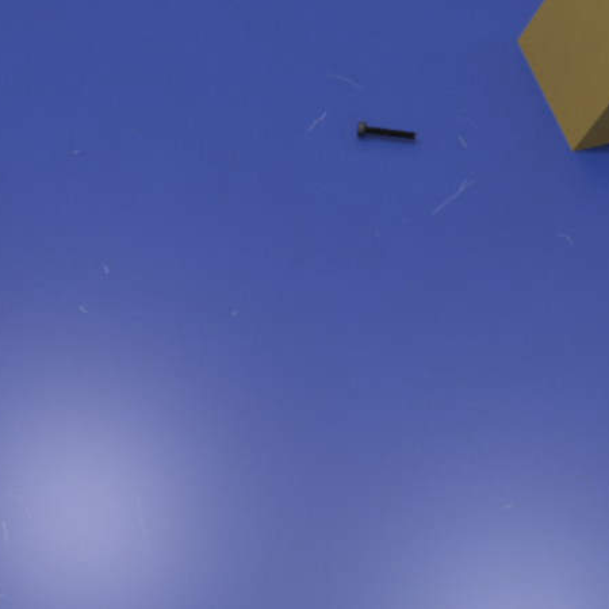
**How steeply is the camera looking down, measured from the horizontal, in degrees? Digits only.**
56

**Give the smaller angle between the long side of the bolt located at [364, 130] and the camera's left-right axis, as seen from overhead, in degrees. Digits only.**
14

